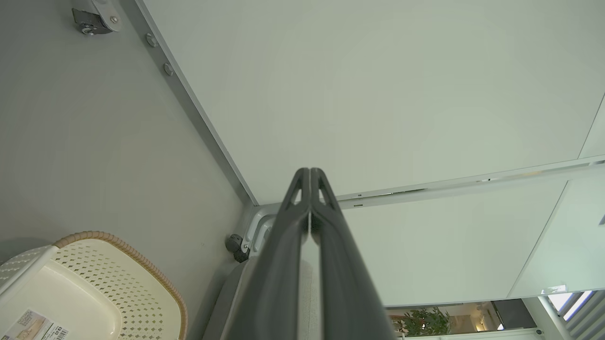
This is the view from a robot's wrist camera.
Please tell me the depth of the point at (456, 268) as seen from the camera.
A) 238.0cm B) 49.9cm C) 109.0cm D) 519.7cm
C)
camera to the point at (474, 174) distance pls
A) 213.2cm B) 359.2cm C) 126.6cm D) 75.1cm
D)
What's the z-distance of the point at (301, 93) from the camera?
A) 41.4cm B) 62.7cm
B)
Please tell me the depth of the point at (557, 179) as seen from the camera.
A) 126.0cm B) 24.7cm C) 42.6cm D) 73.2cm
D)
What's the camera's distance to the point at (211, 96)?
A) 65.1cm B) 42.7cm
A)
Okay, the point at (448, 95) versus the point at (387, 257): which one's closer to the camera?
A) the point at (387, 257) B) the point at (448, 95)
B)
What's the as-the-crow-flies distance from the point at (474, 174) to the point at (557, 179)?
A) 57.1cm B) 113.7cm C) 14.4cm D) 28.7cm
D)
